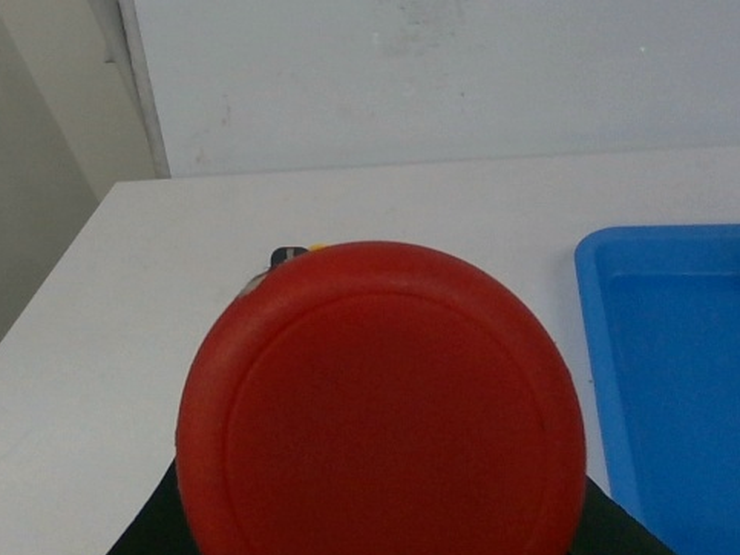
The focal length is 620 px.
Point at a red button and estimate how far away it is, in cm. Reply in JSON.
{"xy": [382, 408], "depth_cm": 6.2}
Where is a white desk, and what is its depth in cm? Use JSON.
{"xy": [169, 301], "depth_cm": 58.2}
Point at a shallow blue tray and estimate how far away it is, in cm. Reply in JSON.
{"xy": [682, 377], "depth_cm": 39.3}
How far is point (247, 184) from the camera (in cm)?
70.2
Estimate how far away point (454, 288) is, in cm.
6.3
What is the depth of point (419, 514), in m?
0.06
